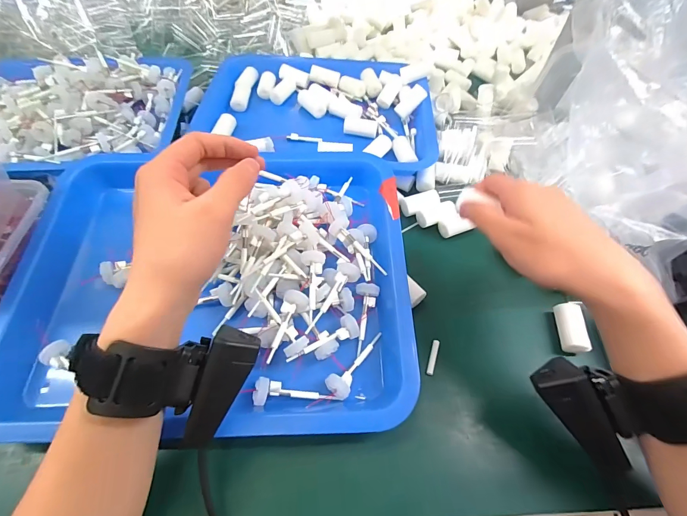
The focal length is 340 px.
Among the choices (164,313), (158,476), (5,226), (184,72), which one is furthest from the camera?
(184,72)

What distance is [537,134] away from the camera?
0.416 m

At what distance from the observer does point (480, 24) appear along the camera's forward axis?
1.887ft

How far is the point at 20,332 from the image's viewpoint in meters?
0.277

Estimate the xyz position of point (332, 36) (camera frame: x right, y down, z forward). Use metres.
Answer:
(-0.017, -0.336, 0.523)

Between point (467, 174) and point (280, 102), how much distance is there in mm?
262

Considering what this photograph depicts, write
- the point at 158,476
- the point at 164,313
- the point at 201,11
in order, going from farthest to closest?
the point at 201,11 > the point at 158,476 > the point at 164,313

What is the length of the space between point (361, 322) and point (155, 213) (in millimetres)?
183

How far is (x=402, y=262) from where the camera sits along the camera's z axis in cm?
30.5

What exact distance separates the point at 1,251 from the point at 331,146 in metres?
0.314

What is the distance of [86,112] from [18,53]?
0.265 metres

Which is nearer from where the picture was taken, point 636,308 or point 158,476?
point 636,308

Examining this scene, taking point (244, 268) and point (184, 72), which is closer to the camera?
point (244, 268)

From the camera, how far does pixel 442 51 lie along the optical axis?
1.879 feet

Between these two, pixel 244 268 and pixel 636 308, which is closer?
pixel 636 308

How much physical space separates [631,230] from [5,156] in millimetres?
596

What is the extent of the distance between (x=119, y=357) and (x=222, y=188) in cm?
10.5

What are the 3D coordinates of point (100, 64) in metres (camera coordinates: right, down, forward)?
(-0.298, -0.237, 0.423)

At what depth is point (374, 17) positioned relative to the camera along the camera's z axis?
572 mm

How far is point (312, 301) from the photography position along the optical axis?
28.3 centimetres

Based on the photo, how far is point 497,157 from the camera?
16.59 inches

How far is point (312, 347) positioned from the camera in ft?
0.915

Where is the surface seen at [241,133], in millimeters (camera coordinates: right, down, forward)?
(-127, -156, 430)
